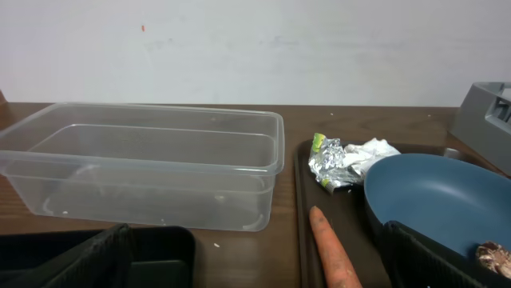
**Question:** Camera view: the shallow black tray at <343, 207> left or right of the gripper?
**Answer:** From the hand's current position, the shallow black tray at <343, 207> is to the right.

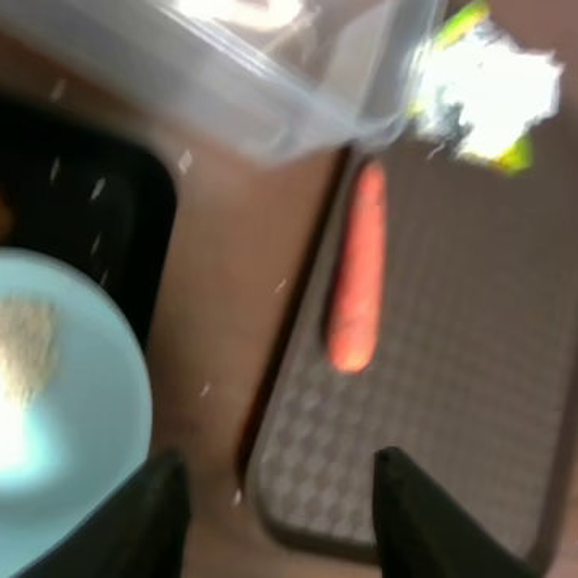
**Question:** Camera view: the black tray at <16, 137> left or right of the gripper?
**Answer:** From the hand's current position, the black tray at <16, 137> is to the left.

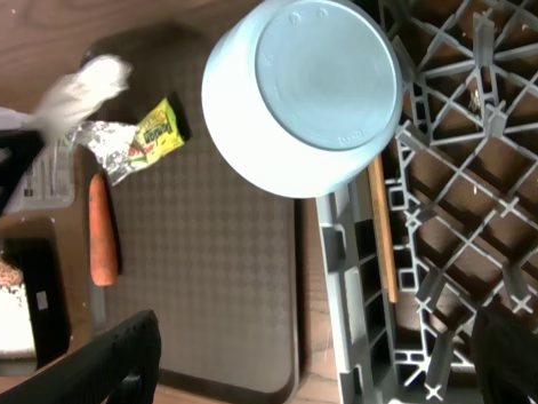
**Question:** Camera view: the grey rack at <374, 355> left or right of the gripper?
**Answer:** From the hand's current position, the grey rack at <374, 355> is to the right.

